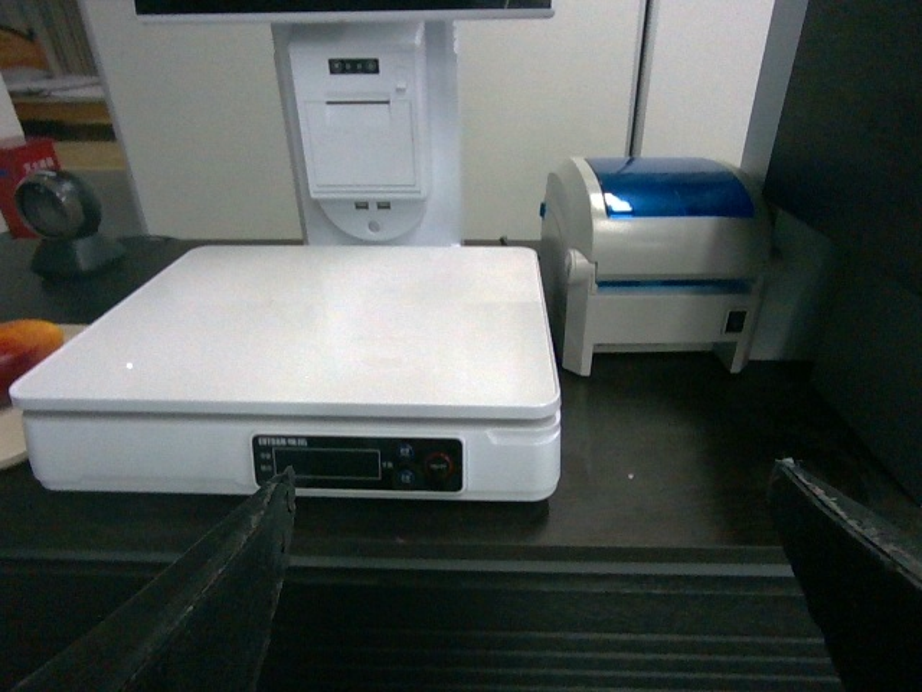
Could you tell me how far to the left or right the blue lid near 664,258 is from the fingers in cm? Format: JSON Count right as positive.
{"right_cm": 14.6}

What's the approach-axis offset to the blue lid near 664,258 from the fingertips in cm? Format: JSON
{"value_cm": 38.6}

